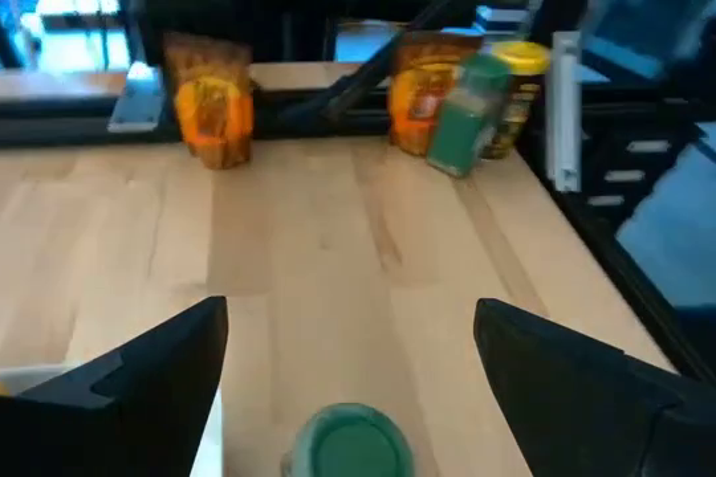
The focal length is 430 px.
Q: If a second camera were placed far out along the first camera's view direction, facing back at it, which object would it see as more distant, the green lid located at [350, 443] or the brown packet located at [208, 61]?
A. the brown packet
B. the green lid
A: B. the green lid
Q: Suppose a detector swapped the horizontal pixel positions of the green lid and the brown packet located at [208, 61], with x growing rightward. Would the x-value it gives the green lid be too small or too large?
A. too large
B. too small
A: B. too small
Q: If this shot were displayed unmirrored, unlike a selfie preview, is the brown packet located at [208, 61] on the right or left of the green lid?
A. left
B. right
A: A. left
